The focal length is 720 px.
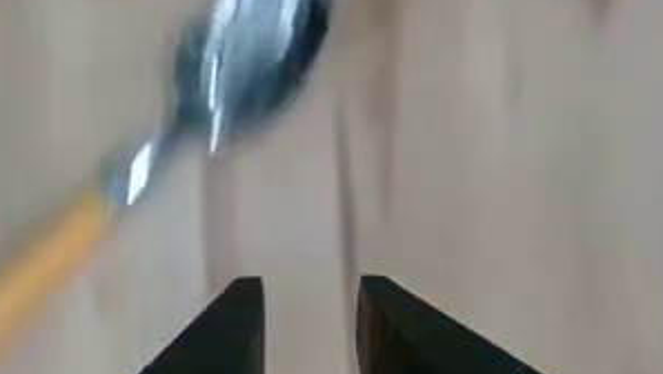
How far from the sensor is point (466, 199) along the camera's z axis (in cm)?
22.8

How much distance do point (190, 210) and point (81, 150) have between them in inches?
1.64

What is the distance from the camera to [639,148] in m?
0.229

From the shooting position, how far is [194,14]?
0.765 ft

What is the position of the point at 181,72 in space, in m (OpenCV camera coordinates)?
(-0.048, -0.037, 0.228)

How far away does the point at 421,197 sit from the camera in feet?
0.751

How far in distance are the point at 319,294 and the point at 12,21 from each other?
0.137m

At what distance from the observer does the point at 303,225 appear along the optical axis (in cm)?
22.9

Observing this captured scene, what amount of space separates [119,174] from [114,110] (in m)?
0.022

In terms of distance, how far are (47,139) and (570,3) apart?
0.566ft

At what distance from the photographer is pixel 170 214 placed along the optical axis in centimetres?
23.0

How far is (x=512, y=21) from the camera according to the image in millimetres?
232

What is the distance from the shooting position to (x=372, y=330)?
99mm

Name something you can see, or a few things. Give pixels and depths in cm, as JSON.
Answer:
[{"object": "orange-handled spoon", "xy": [150, 161], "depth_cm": 22.7}]

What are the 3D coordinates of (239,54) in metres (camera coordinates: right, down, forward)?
(-0.028, -0.040, 0.217)
